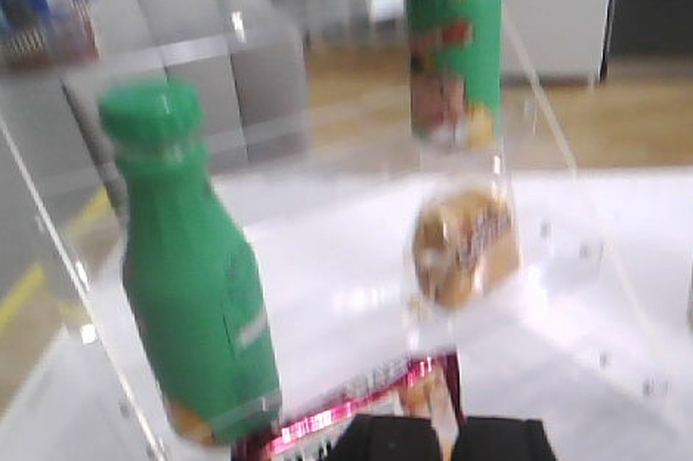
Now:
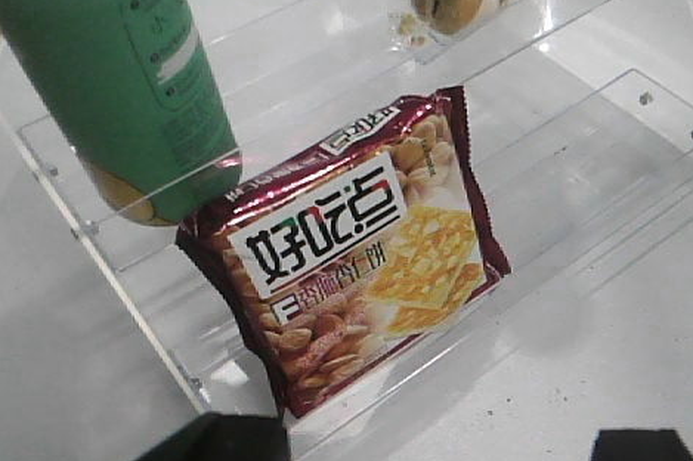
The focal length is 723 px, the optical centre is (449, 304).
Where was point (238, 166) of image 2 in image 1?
[280, 401]
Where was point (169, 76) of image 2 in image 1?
[244, 340]
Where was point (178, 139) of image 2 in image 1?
[241, 383]
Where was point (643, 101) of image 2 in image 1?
[603, 361]
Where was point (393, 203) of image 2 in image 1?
hidden
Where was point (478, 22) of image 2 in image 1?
[468, 306]
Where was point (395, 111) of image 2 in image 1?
[404, 363]
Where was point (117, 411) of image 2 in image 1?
out of view
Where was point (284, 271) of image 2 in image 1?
out of view
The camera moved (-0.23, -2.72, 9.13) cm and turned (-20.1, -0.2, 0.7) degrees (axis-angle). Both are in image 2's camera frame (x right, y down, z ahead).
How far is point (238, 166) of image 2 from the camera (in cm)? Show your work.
In image 1: (280, 401)
Lens distortion: small
With the camera's turn undone = (280, 401) rotated by (20.1, 0.2, -0.7) degrees = (280, 146)
Disparity in x = 280 - 238 = 42 px
Pixels from centre = 280 - 449 = -169 px
Depth = (focal length * move right - pixels from centre * move ahead) / disparity = (723 * (-0.23) - (-169) * 9.13) / 42 = (-166.29 - (-1542.97)) / 42 = 1376.68 / 42 = 32.8 cm
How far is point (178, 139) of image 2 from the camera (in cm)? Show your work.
In image 1: (241, 383)
Lens distortion: small
With the camera's turn undone = (241, 383) rotated by (20.1, 0.2, -0.7) degrees = (238, 128)
Disparity in x = 238 - 178 = 60 px
Pixels from centre = 238 - 449 = -211 px
Depth = (focal length * move right - pixels from centre * move ahead) / disparity = (723 * (-0.23) - (-211) * 9.13) / 60 = (-166.29 - (-1926.43)) / 60 = 1760.14 / 60 = 29.3 cm
